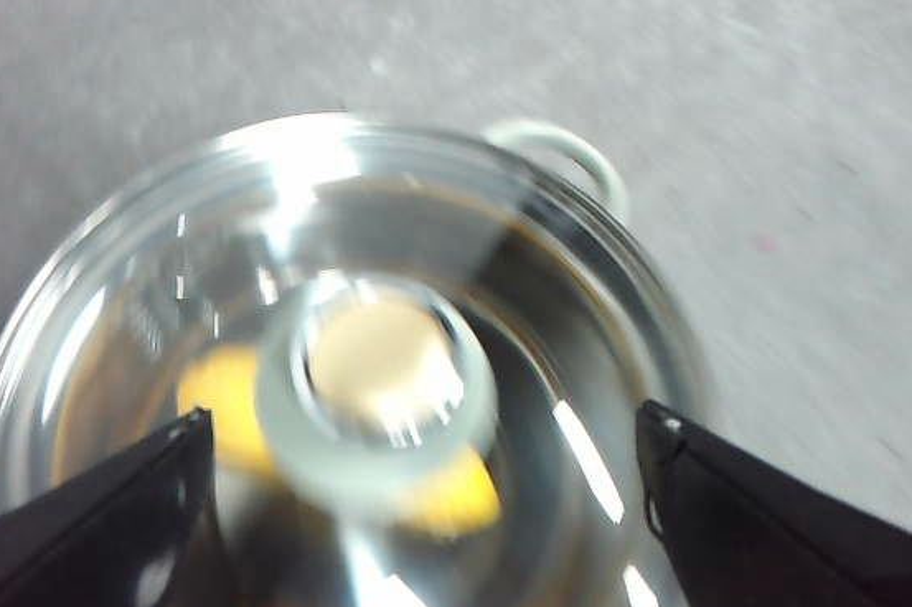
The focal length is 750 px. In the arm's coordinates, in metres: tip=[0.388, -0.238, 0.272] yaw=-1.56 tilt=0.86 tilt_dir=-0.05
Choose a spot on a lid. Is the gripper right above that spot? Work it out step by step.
Lid: pixel (423, 338)
Where the gripper would land: (388, 582)
Gap right in the image: about 0.003 m
Gap up in the image: about 0.043 m
Image right, in the arm's axes = (cos(yaw), sin(yaw)) = (cos(-1.56), sin(-1.56)) = (0.011, -1.000)
Image up, in the arm's axes = (-sin(yaw), cos(yaw)) = (1.000, 0.011)
Move = gap right * image right + gap up * image up = 0.003 * (0.011, -1.000) + 0.043 * (1.000, 0.011) = (0.043, -0.003) m
Target = tip + move = (0.388, -0.238) + (0.043, -0.003) = (0.431, -0.241) m
Distance to move = sqrt(0.043^2 + (-0.003)^2) = 0.043 m
Lined up (within 0.02 m)? 0.043 >= 0.02, so no
